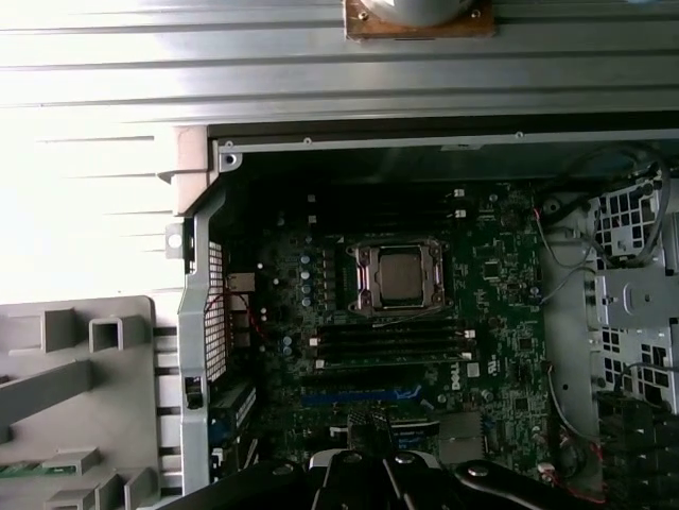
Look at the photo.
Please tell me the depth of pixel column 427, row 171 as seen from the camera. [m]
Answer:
Close to 0.381 m.
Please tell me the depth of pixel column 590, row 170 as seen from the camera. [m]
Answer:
Close to 0.386 m.
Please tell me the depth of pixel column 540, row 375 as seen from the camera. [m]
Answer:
Close to 0.413 m.
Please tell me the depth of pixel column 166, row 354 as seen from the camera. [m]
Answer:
Close to 0.422 m.
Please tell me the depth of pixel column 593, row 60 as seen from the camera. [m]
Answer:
Close to 0.457 m.
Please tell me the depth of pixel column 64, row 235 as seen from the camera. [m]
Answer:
Close to 0.425 m.
